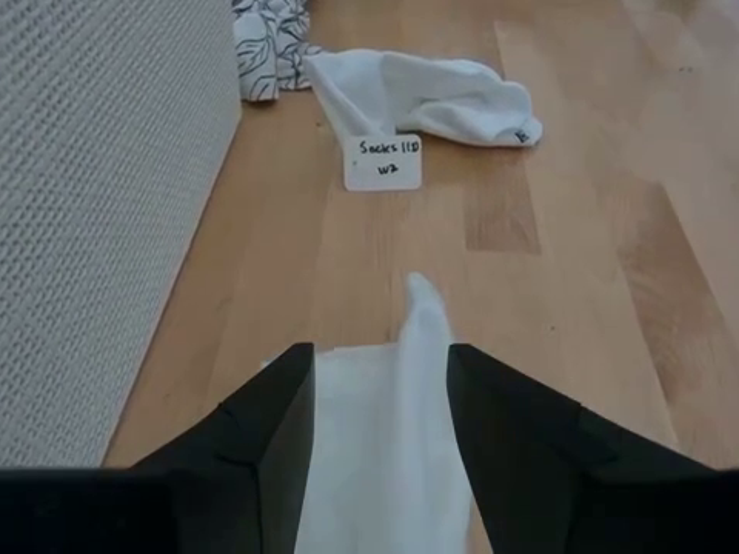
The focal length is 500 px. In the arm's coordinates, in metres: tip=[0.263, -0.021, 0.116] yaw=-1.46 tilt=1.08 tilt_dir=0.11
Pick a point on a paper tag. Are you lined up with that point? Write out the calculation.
Paper tag: pixel (384, 159)
Spot straight below the gripper: (366, 510)
Offset right in the image ≈ 0.017 m
Offset up in the image ≈ 0.211 m
Image right, in the arm's axes = (cos(yaw), sin(yaw)) = (cos(-1.46), sin(-1.46)) = (0.111, -0.994)
Image up, in the arm's axes = (-sin(yaw), cos(yaw)) = (0.994, 0.111)
Move = offset right × image right + offset up × image up = 0.017 × (0.111, -0.994) + 0.211 × (0.994, 0.111) = (0.212, 0.007) m
Target = tip + move = (0.263, -0.021) + (0.212, 0.007) = (0.475, -0.014) m
Length of the move = √(0.212² + 0.007²) = 0.212 m
Lined up (within 0.02 m)? 0.212 ≥ 0.02, so no
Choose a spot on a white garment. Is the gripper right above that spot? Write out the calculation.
White garment: pixel (387, 499)
Spot straight below the gripper: (366, 510)
Offset right in the image ≈ 0.008 m
Offset up in the image ≈ 0.004 m
Image right, in the arm's axes = (cos(yaw), sin(yaw)) = (cos(-1.46), sin(-1.46)) = (0.111, -0.994)
Image up, in the arm's axes = (-sin(yaw), cos(yaw)) = (0.994, 0.111)
Move = offset right × image right + offset up × image up = 0.008 × (0.111, -0.994) + 0.004 × (0.994, 0.111) = (0.005, -0.008) m
Target = tip + move = (0.263, -0.021) + (0.005, -0.008) = (0.268, -0.029) m
Length of the move = √(0.005² + (-0.008)²) = 0.009 m
Lined up (within 0.02 m)? 0.009 < 0.02, so yes
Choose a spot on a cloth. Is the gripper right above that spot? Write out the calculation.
Cloth: pixel (387, 91)
Spot straight below the gripper: (366, 510)
Offset right in the image ≈ 0.019 m
Offset up in the image ≈ 0.247 m
Image right, in the arm's axes = (cos(yaw), sin(yaw)) = (cos(-1.46), sin(-1.46)) = (0.111, -0.994)
Image up, in the arm's axes = (-sin(yaw), cos(yaw)) = (0.994, 0.111)
Move = offset right × image right + offset up × image up = 0.019 × (0.111, -0.994) + 0.247 × (0.994, 0.111) = (0.248, 0.009) m
Target = tip + move = (0.263, -0.021) + (0.248, 0.009) = (0.511, -0.012) m
Length of the move = √(0.248² + 0.009²) = 0.248 m
Lined up (within 0.02 m)? 0.248 ≥ 0.02, so no
